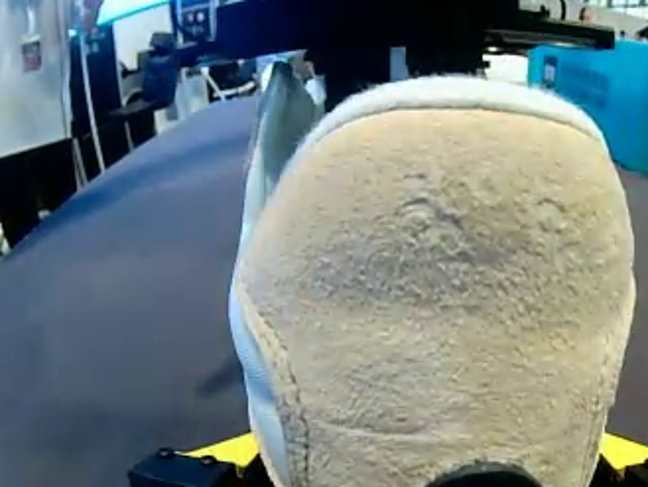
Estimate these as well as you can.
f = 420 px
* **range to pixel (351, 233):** 55 mm
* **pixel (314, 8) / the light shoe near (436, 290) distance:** 83 mm
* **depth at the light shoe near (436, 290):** 52 mm
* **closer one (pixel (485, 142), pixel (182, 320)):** pixel (485, 142)
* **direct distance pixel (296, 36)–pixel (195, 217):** 243 mm
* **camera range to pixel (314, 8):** 97 mm
